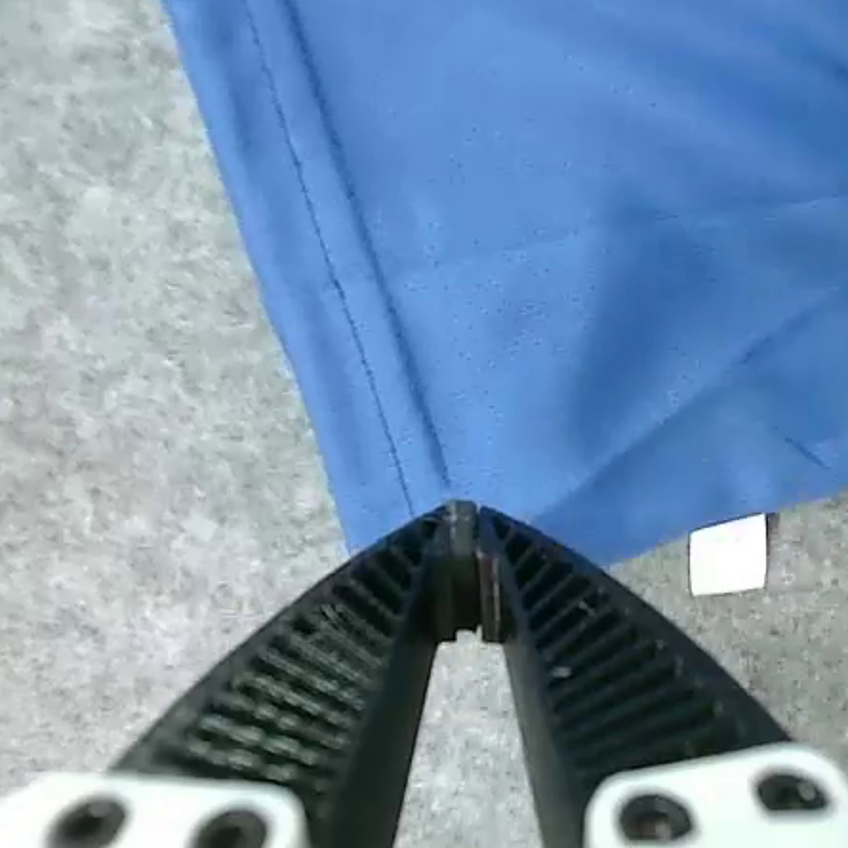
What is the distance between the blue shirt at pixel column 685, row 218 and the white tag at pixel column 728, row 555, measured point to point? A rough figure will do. I get 6 centimetres.
